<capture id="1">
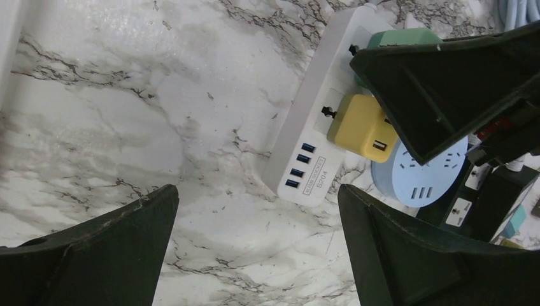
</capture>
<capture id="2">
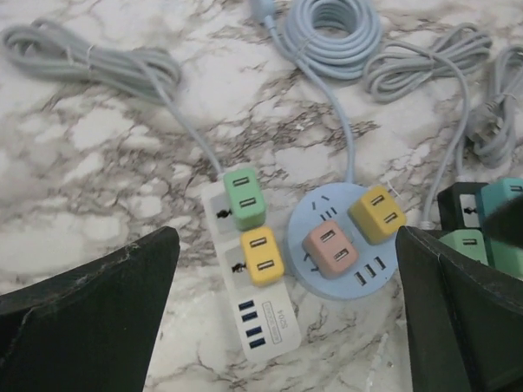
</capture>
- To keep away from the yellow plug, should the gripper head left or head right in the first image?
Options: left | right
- left
